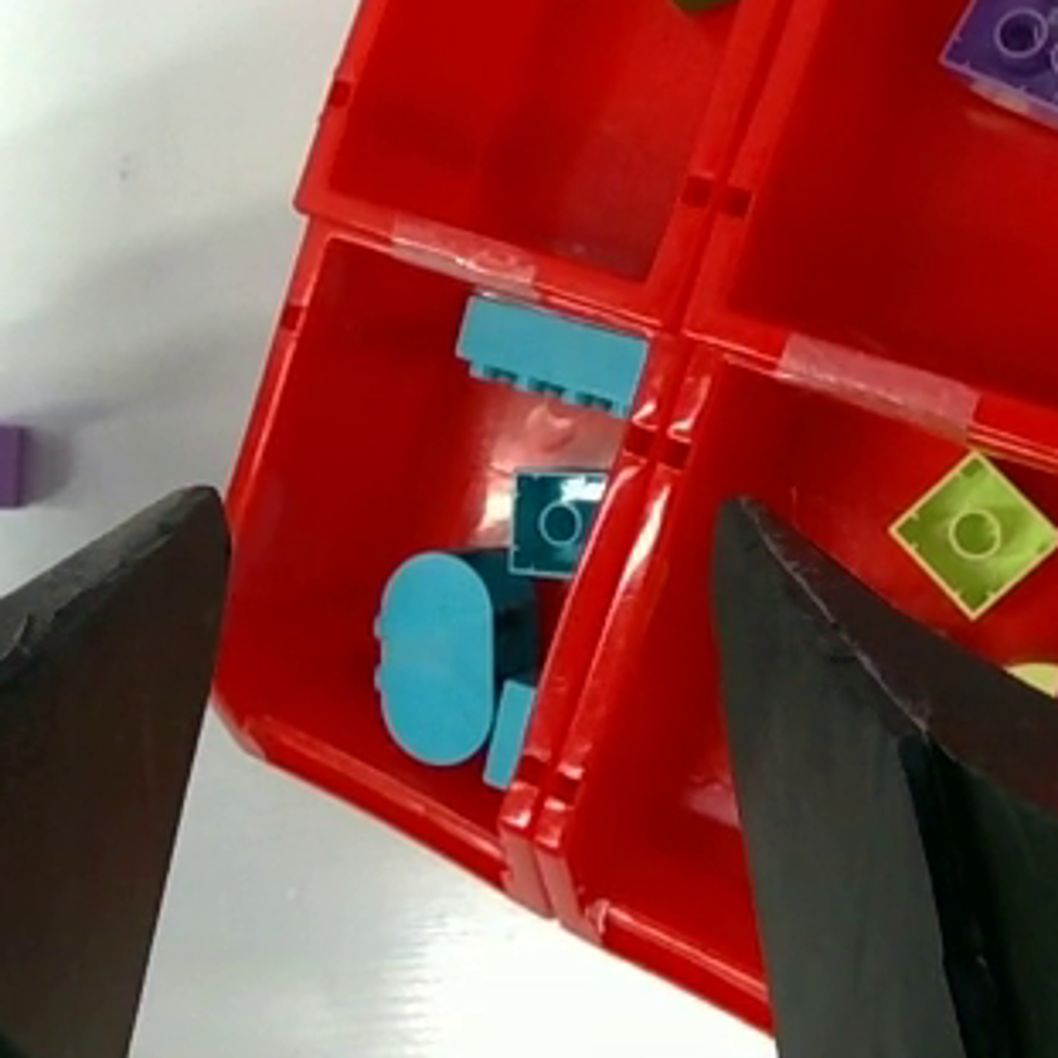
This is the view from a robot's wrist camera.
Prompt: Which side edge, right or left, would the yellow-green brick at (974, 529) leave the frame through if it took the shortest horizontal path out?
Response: right

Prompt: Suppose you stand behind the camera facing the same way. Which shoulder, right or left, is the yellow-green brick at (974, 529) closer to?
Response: right

